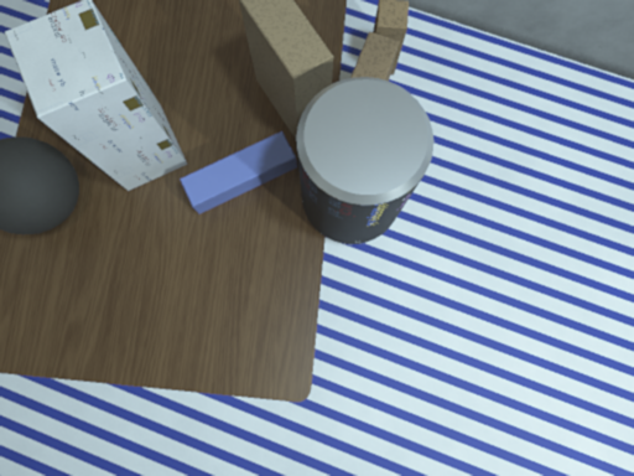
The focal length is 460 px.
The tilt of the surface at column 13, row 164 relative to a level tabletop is 21 degrees.
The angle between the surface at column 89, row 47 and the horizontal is 0 degrees.
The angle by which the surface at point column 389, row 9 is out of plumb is 90 degrees.
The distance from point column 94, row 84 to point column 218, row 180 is 11 centimetres.
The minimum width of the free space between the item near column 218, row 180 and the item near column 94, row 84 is 2 centimetres.
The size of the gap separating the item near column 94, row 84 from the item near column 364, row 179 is 9 centimetres.
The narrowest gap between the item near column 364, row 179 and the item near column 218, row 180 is 1 centimetre.
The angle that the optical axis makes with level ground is 77 degrees.
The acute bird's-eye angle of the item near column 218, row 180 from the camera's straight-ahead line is 62 degrees.
